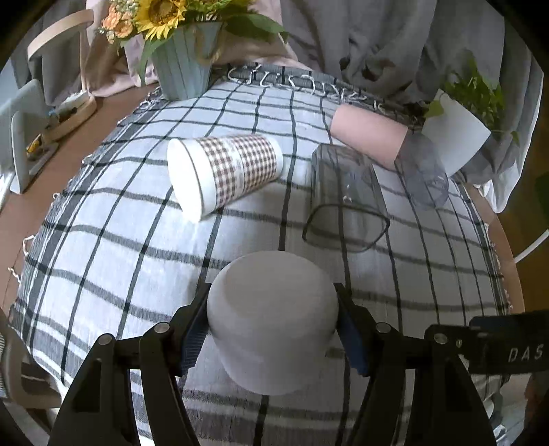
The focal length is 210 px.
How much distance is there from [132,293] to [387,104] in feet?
1.95

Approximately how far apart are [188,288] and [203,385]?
76 mm

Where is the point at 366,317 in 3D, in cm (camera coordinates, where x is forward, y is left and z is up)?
(7.9, -4.1, -3.7)

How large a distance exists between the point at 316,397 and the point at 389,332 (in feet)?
0.31

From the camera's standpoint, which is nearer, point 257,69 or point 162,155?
point 162,155

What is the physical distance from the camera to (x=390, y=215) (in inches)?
8.88

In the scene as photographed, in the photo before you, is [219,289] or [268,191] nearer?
[219,289]

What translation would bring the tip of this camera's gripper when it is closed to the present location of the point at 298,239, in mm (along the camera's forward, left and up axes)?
(58, -23, 28)

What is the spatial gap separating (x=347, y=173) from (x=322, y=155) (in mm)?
31

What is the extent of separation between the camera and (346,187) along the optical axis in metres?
0.15

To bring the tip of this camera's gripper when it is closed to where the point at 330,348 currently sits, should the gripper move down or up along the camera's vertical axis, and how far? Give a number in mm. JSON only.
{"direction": "down", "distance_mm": 54}

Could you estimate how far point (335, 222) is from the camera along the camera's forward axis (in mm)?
205

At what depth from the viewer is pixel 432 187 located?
21.7cm

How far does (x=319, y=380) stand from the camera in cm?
12.5

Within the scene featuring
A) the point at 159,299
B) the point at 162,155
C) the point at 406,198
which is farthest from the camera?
the point at 406,198

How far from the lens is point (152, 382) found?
1.73 inches

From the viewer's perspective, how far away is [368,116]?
24.4cm

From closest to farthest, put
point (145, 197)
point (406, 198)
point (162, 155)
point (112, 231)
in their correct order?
point (112, 231), point (145, 197), point (162, 155), point (406, 198)

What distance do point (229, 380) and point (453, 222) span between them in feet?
1.20

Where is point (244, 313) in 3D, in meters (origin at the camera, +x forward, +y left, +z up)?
(0.083, 0.011, -0.034)

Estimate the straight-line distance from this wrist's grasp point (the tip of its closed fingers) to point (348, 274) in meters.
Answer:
0.08

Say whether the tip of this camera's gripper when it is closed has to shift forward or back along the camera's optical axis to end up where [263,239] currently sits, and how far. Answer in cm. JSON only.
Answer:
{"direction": "forward", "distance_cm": 5.4}

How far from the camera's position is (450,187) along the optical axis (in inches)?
11.79

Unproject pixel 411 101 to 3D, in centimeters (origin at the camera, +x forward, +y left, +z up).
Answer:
(37.4, -35.7, 33.7)

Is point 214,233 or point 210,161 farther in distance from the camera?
point 214,233

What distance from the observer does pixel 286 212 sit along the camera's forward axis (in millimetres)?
204

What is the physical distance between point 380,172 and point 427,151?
3.36 inches
